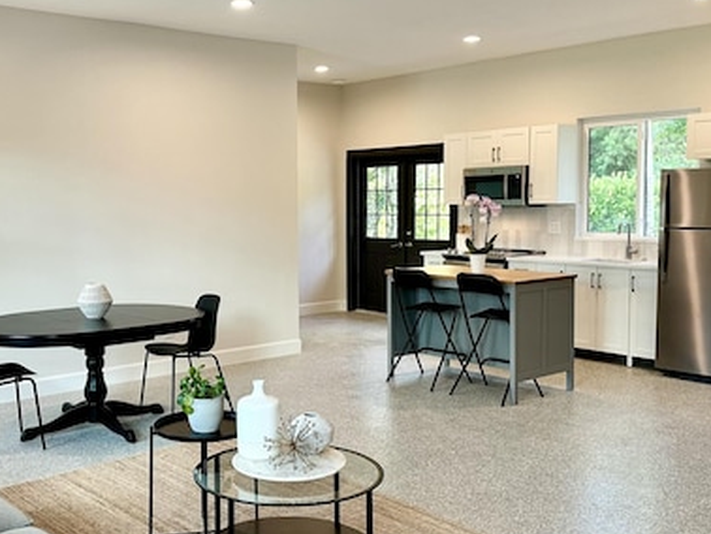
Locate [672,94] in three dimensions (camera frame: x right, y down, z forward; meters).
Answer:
(2.60, -1.43, 6.92)

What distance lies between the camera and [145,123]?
6.16 metres

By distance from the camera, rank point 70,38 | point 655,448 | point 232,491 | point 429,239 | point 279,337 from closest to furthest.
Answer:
1. point 232,491
2. point 655,448
3. point 70,38
4. point 279,337
5. point 429,239

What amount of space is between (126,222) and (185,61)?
143cm

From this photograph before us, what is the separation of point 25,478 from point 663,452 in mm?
3446

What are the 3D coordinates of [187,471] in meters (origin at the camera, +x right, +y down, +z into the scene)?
(-0.88, 1.07, 4.10)

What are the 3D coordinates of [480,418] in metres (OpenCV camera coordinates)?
(0.78, 0.97, 5.23)

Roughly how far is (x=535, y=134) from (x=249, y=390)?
364 centimetres

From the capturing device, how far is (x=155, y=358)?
20.6 ft

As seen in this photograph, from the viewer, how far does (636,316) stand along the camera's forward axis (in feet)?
22.5

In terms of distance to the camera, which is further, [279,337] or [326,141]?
[326,141]

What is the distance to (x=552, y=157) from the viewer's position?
7.44m

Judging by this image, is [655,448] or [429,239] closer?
[655,448]

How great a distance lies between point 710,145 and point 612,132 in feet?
3.56

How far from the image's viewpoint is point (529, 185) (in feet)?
25.0

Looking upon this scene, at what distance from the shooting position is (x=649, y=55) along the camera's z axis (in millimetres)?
7037

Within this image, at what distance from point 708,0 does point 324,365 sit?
394cm

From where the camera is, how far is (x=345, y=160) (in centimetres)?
979

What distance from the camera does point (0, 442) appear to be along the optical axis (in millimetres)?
4548

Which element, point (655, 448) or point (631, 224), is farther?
point (631, 224)

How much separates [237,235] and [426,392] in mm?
2166

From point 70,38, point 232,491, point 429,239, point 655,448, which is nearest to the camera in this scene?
point 232,491

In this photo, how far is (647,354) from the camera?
269 inches
